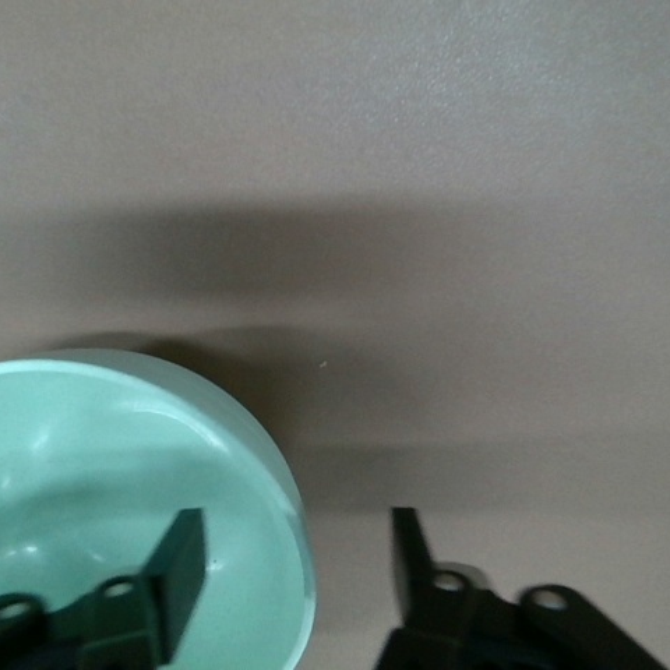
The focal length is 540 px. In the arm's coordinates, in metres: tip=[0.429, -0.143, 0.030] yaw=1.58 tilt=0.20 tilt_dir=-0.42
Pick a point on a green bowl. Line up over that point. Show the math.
Green bowl: pixel (50, 489)
Where the gripper would land: (297, 533)
Offset right in the image ≈ -0.097 m
Offset up in the image ≈ -0.006 m (measured in the arm's xy plane; from this camera angle, the point appears above the landing spot)
Image right, in the arm's axes = (cos(yaw), sin(yaw)) = (cos(1.58), sin(1.58)) = (-0.009, 1.000)
Image up, in the arm's axes = (-sin(yaw), cos(yaw)) = (-1.000, -0.009)
Move = offset right × image right + offset up × image up = -0.097 × (-0.009, 1.000) + (-0.006) × (-1.000, -0.009) = (0.007, -0.097) m
Target = tip + move = (0.429, -0.143) + (0.007, -0.097) = (0.436, -0.240) m
Length of the move = √(0.007² + (-0.097)²) = 0.097 m
Lined up before moving (within 0.02 m)? 0.097 ≥ 0.02, so no
